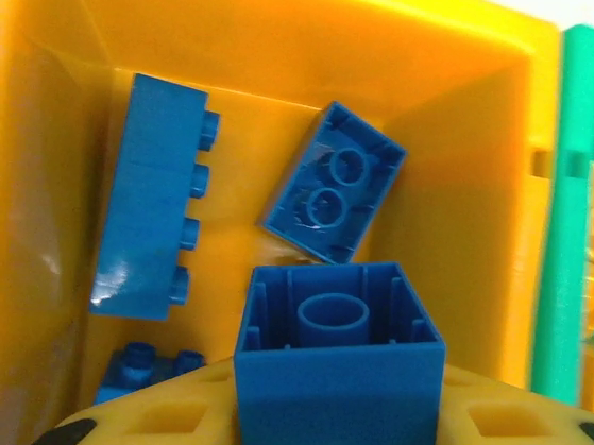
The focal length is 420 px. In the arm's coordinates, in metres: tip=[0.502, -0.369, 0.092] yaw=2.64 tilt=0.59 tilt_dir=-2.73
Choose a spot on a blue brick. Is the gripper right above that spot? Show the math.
Blue brick: pixel (338, 394)
Spot straight below the gripper: (336, 379)
Offset right in the image ≈ -0.010 m
Offset up in the image ≈ 0.008 m, ignoring height (the point only appears below the landing spot because of the viewpoint)
Image right, in the arm's axes = (cos(yaw), sin(yaw)) = (cos(2.64), sin(2.64)) = (-0.877, 0.481)
Image up, in the arm's axes = (-sin(yaw), cos(yaw)) = (-0.481, -0.877)
Move = offset right × image right + offset up × image up = -0.010 × (-0.877, 0.481) + 0.008 × (-0.481, -0.877) = (0.005, -0.012) m
Target = tip + move = (0.502, -0.369) + (0.005, -0.012) = (0.507, -0.381) m
Distance to move = √(0.005² + (-0.012)²) = 0.013 m
Lined up (within 0.02 m)? 0.013 < 0.02, so yes
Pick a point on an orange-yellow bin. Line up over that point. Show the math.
Orange-yellow bin: pixel (320, 32)
Spot straight below the gripper: (336, 379)
Offset right in the image ≈ -0.003 m
Offset up in the image ≈ 0.080 m
Image right, in the arm's axes = (cos(yaw), sin(yaw)) = (cos(2.64), sin(2.64)) = (-0.877, 0.481)
Image up, in the arm's axes = (-sin(yaw), cos(yaw)) = (-0.481, -0.877)
Move = offset right × image right + offset up × image up = -0.003 × (-0.877, 0.481) + 0.080 × (-0.481, -0.877) = (-0.036, -0.072) m
Target = tip + move = (0.502, -0.369) + (-0.036, -0.072) = (0.466, -0.441) m
Distance to move = √((-0.036)² + (-0.072)²) = 0.080 m
Lined up already (within 0.02 m)? 0.080 ≥ 0.02, so no
